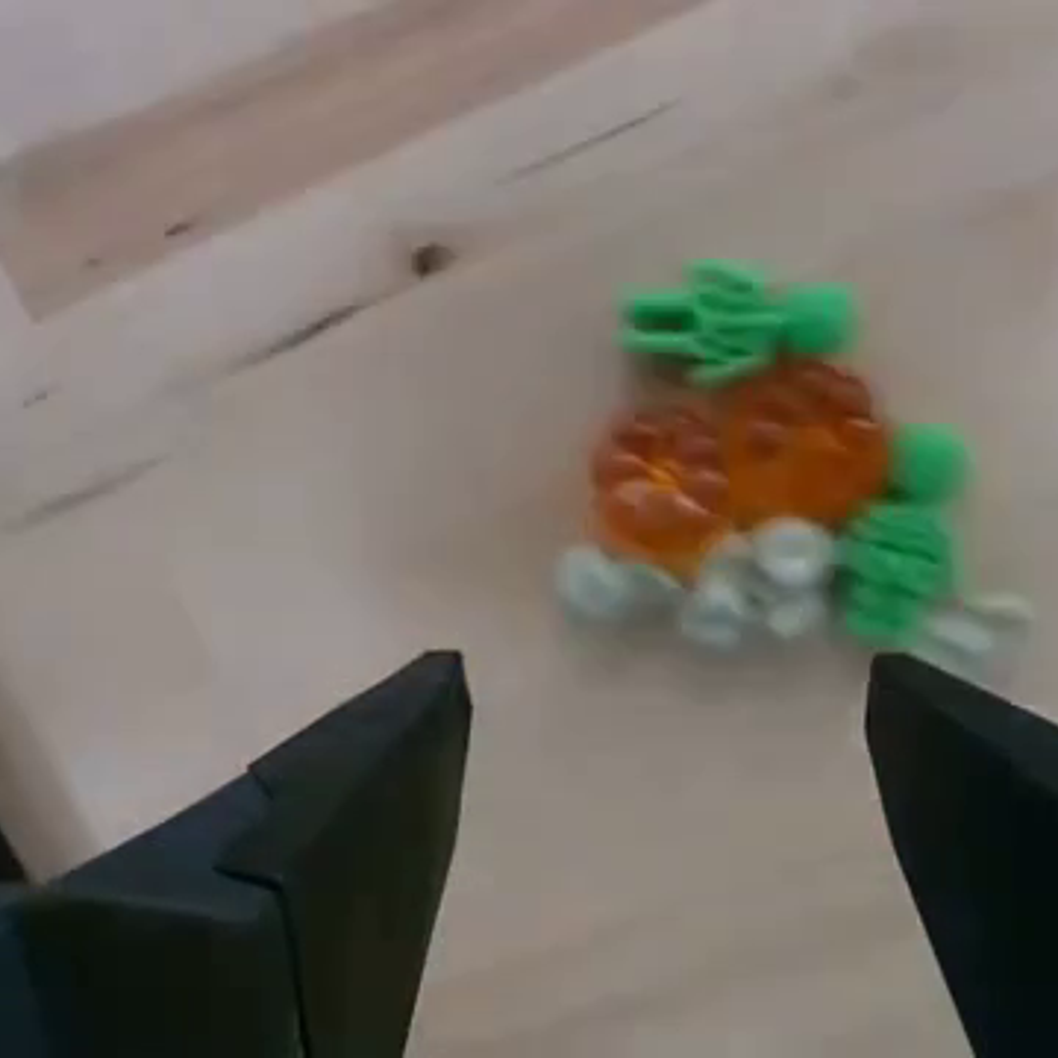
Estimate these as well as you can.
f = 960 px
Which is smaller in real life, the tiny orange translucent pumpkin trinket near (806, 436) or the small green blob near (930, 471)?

The small green blob.

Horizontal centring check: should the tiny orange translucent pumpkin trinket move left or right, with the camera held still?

Left.

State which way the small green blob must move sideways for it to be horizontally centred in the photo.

Left.

